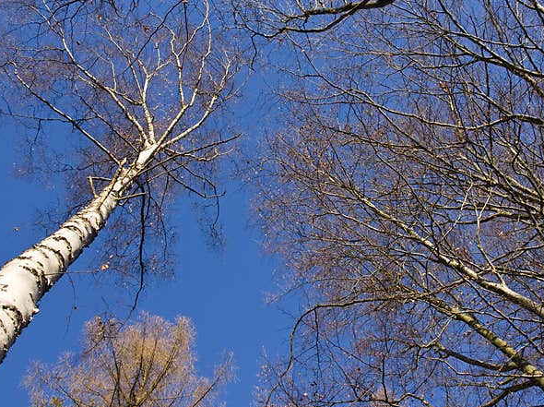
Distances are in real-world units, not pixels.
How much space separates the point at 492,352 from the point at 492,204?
121 centimetres

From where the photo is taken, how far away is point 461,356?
344cm

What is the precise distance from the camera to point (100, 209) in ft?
13.6

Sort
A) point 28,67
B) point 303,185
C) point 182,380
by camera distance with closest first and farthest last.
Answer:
1. point 303,185
2. point 28,67
3. point 182,380

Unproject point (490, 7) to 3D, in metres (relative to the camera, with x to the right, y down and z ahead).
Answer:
(1.55, -1.39, 3.46)

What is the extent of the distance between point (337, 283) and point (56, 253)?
225 centimetres

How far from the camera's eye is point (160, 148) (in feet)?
17.3

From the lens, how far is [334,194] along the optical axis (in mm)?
4300

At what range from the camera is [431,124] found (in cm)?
357

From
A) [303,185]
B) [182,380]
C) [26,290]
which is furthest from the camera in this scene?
[182,380]

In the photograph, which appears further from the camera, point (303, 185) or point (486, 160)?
point (303, 185)

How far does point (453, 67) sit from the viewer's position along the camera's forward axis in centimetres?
352

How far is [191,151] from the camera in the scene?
5.36m

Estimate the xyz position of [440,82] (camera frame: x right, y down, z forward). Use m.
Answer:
(1.16, -0.83, 3.37)

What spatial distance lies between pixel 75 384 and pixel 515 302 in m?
7.56

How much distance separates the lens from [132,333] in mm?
9296

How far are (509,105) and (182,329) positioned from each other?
7.90m

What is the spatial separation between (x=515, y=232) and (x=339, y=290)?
1.53 metres

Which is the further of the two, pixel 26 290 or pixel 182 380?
pixel 182 380

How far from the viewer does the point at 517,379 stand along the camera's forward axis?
3615mm

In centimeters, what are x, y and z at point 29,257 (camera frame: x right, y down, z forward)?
(-140, 31, 301)

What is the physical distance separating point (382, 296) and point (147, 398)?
4.68 m

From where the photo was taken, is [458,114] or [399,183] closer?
[458,114]
